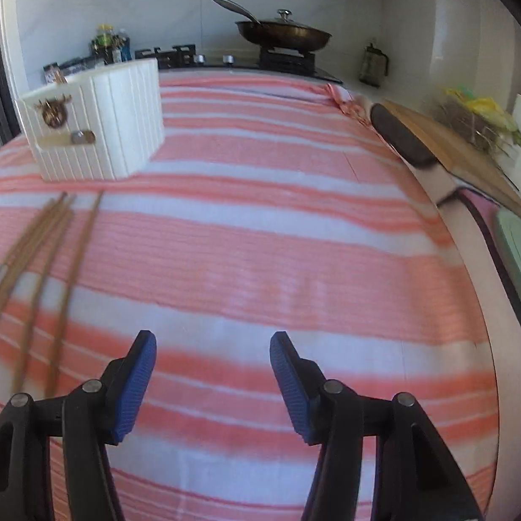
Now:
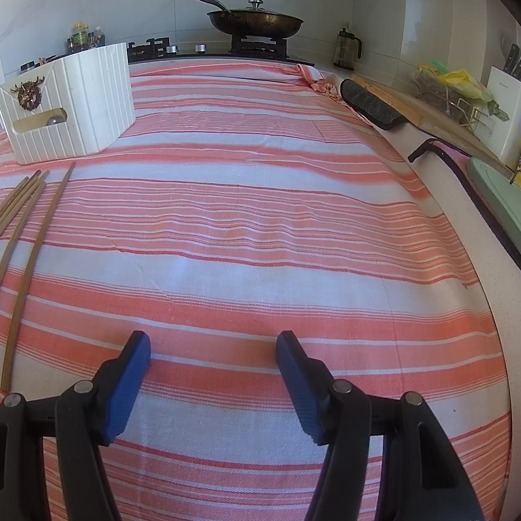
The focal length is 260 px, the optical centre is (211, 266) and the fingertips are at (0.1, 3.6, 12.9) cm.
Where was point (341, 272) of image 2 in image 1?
[366, 335]
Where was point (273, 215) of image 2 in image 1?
[306, 270]
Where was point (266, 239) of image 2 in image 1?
[299, 298]
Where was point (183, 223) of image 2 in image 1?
[221, 275]
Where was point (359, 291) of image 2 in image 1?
[380, 354]
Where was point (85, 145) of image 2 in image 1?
[114, 170]
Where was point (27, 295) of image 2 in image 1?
[63, 341]
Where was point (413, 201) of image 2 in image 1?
[437, 253]
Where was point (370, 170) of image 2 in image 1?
[399, 218]
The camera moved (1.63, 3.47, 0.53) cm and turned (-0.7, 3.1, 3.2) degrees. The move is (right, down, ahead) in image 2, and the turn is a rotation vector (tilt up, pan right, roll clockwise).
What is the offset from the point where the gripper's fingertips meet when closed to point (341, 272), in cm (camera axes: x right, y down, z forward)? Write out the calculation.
Same point in image 1: (366, 335)
Lens distortion: too large to triangulate
Depth ≈ 14.7 cm
Right of the camera ≈ 8.1 cm
Down from the camera ≈ 0.4 cm
From the fingertips = (right, down, depth) − fingertips = (8.1, 0.4, 14.7) − (0.1, 3.6, 12.9) = (8.0, -3.2, 1.8) cm
Between the fingers? no
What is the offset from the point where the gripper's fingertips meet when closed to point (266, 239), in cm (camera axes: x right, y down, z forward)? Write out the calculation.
Same point in image 1: (299, 298)
Lens distortion: small
With the camera's turn undone = (299, 298) rotated by (0.7, -3.1, -3.2) degrees = (285, 290)
Parallax in y = 290 − 239 = 51 px
Pixels from centre = 290 − 266 = 24 px
Depth = (focal length × move down − pixels from centre × move ahead) / parallax = (260 × 3.47 − 24 × 0.53) / 51 = (902.2 − 12.72) / 51 = 889.48 / 51 = 17.4 cm
Right of the camera = (x − centre x) × depth / focal length = (266 − 211) × 17.4 / 260 = 3.7 cm
Down from the camera = (y − centre y) × depth / focal length = (239 − 266) × 17.4 / 260 = -1.8 cm
From the fingertips = (right, down, depth) − fingertips = (3.7, -1.8, 17.4) − (0.1, 3.6, 12.9) = (3.6, -5.4, 4.5) cm
Between the fingers? no
